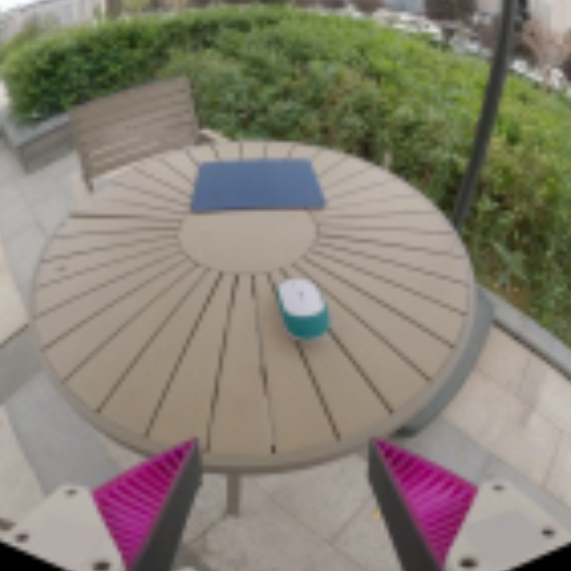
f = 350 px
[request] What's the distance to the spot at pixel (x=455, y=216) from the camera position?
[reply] 109.9cm.
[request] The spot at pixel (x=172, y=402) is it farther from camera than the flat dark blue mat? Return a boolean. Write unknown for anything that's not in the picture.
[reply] False
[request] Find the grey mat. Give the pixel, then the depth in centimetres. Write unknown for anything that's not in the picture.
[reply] unknown
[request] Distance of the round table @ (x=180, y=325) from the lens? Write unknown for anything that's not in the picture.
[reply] 44.9cm.
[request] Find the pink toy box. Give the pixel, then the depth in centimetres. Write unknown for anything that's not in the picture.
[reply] unknown
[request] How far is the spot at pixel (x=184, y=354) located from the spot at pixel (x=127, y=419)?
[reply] 11.0cm.
